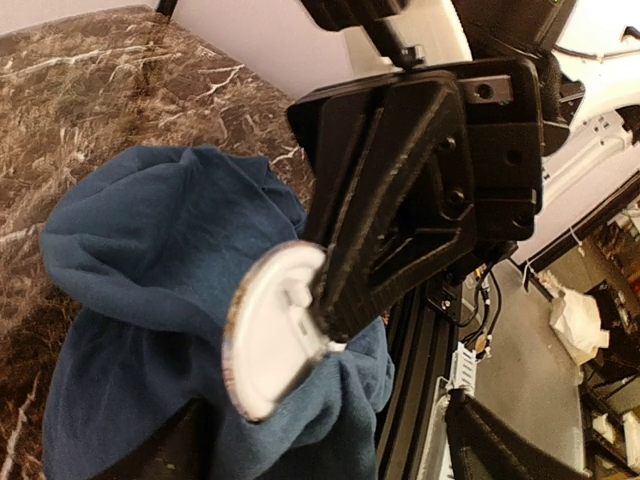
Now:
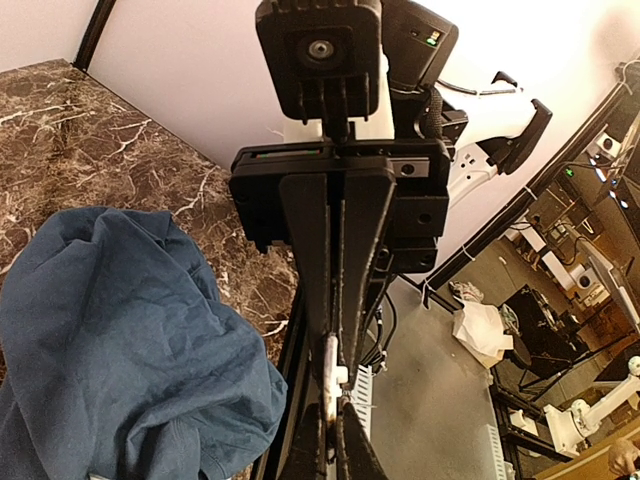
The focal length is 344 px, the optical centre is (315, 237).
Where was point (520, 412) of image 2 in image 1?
[603, 417]
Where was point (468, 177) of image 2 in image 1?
[602, 143]
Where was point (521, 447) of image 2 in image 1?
[598, 456]
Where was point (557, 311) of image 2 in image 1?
[631, 313]
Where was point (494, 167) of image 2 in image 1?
[630, 134]
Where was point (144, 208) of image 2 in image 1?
[237, 153]
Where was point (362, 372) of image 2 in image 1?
[466, 356]
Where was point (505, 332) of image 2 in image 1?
[601, 328]
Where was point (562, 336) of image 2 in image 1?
[634, 340]
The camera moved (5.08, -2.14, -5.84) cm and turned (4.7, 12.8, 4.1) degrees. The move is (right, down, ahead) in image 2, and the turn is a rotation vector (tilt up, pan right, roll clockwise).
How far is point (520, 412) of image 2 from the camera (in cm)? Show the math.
In image 1: (603, 417)
Lens distortion: too large to triangulate
Depth by eye: about 67.4 cm
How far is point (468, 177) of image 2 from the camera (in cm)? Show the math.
In image 1: (602, 143)
Lens distortion: too large to triangulate
Depth by eye: about 44.8 cm
